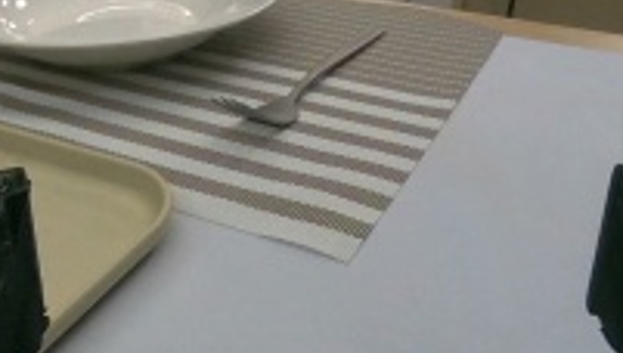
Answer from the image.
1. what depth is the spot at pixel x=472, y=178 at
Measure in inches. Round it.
12 inches
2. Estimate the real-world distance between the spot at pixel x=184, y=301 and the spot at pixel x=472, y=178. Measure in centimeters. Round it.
14 centimeters
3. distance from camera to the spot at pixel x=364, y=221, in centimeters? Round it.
27 centimeters
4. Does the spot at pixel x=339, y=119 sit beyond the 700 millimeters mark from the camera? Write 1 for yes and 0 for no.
0
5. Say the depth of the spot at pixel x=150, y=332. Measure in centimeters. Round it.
21 centimeters
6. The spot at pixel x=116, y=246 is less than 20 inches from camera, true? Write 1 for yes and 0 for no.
1
